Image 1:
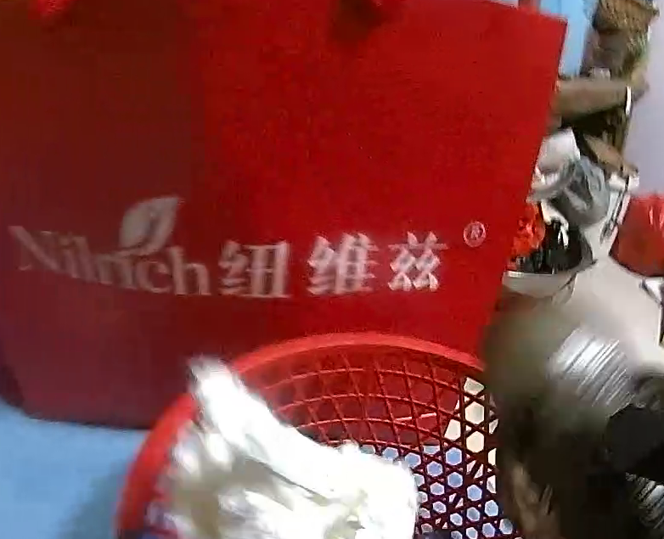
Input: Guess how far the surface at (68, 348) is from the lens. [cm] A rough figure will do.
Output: 27 centimeters
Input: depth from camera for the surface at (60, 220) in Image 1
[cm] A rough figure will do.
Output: 22 centimeters
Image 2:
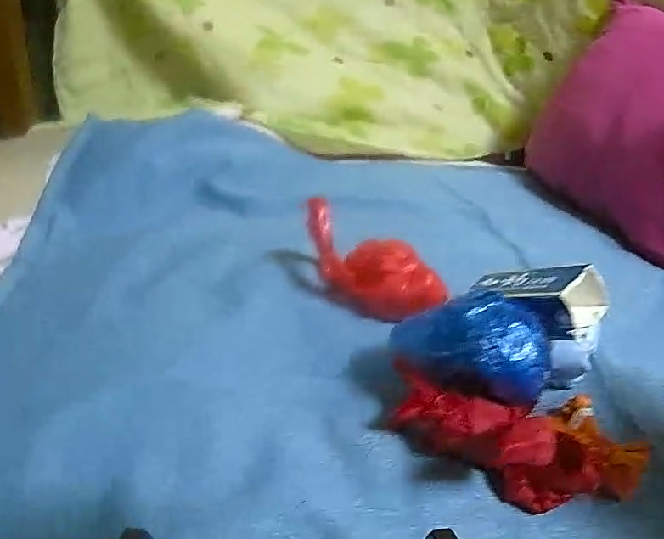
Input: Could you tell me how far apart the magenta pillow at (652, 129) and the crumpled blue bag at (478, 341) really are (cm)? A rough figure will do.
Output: 44 centimeters
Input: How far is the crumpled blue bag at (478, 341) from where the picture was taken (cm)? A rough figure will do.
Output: 26 centimeters
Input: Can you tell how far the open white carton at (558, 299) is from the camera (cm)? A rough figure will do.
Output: 30 centimeters
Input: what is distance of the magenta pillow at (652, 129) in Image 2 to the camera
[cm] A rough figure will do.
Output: 51 centimeters
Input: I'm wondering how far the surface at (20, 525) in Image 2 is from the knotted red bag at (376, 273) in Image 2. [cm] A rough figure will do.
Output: 29 centimeters
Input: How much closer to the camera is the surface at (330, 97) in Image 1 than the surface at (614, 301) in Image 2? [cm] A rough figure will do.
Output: 24 centimeters
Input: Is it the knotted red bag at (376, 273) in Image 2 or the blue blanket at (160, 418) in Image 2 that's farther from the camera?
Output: the knotted red bag
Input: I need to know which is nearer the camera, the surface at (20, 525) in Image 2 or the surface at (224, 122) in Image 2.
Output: the surface at (20, 525) in Image 2
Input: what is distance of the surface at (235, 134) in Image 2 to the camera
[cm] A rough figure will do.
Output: 67 centimeters
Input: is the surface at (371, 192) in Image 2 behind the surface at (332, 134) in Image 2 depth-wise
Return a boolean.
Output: false
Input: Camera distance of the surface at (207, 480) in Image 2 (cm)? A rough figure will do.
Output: 25 centimeters
